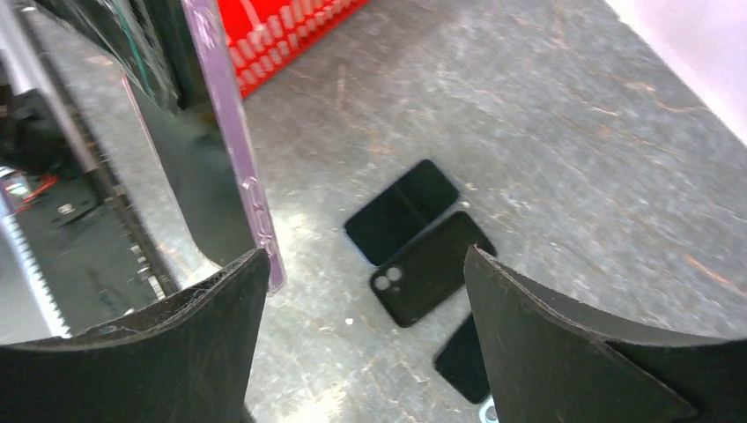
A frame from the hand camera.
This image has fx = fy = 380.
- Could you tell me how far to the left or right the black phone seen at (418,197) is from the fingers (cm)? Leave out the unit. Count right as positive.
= 6.3
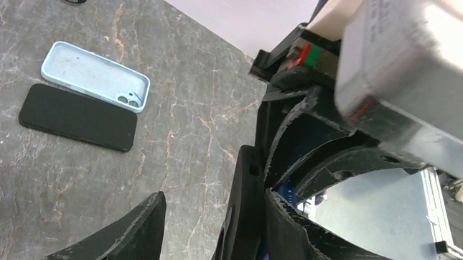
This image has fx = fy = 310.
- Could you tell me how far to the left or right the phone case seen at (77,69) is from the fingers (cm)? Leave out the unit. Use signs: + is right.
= -21.0
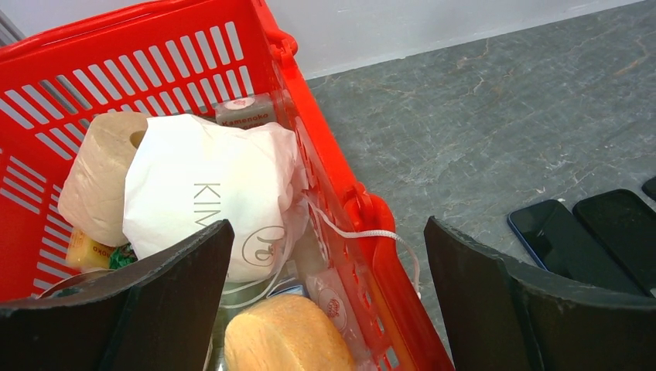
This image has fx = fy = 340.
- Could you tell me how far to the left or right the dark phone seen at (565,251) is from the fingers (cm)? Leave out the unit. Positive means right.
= 26.2
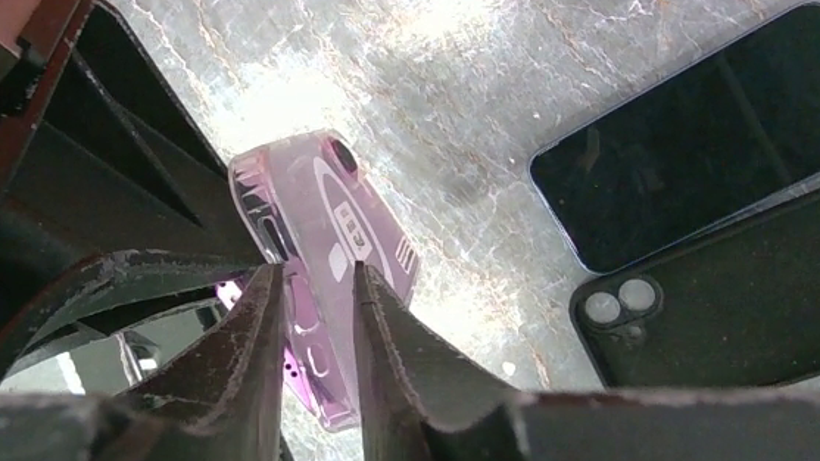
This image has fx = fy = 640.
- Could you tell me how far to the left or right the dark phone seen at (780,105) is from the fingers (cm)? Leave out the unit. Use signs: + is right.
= 20.6
